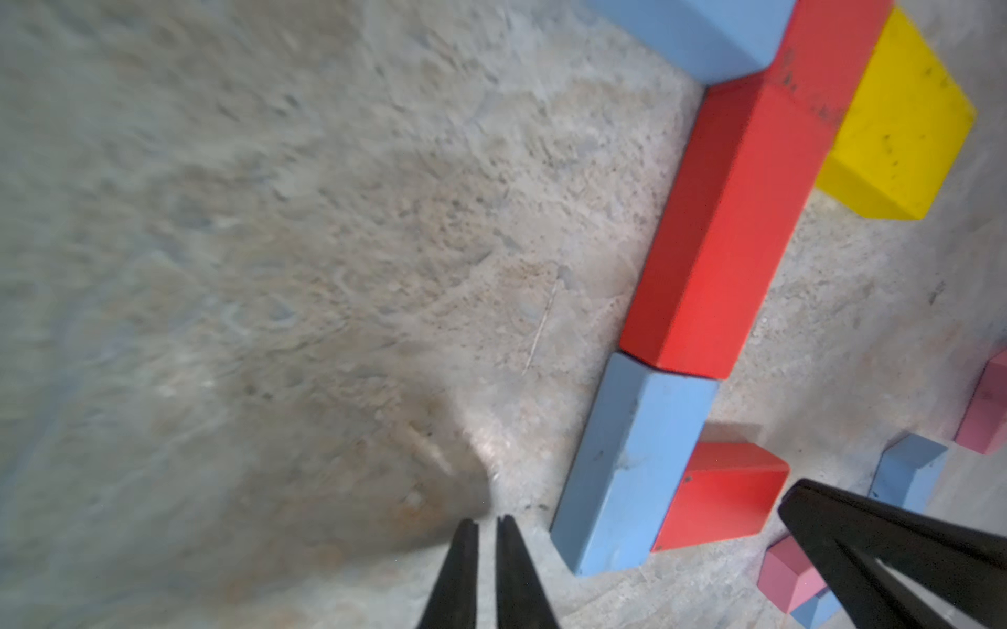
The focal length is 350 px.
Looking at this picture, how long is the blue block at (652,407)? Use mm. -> 61 mm.
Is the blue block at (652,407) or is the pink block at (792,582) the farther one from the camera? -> The pink block.
